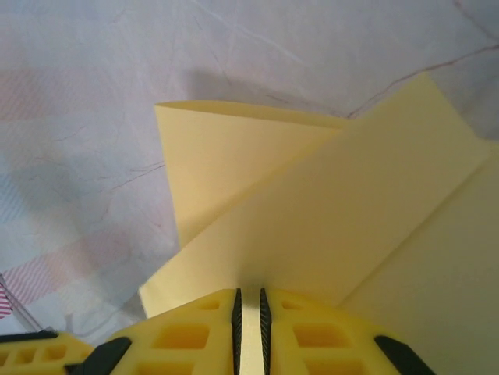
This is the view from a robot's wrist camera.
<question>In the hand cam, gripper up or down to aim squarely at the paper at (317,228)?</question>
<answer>Up.</answer>
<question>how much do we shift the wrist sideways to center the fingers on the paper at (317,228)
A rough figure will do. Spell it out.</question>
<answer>Right sixteen millimetres.</answer>
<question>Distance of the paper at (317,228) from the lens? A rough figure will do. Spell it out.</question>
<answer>Seventy-six millimetres.</answer>
